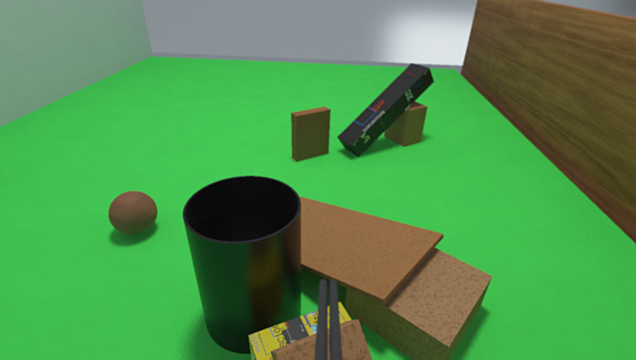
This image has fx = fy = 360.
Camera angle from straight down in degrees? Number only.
59
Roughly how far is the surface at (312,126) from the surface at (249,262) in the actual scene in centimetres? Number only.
39.5
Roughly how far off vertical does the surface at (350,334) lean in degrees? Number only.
52
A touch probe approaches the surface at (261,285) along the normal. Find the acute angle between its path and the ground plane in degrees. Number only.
0
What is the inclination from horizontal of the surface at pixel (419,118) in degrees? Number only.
90
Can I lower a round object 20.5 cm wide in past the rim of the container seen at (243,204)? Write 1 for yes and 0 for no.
0
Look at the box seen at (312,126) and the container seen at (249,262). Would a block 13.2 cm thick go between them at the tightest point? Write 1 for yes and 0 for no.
1
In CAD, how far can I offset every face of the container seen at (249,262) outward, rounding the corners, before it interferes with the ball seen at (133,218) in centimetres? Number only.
13.8
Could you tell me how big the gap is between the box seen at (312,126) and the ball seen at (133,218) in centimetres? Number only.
25.4
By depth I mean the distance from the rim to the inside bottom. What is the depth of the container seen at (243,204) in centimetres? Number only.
12.9
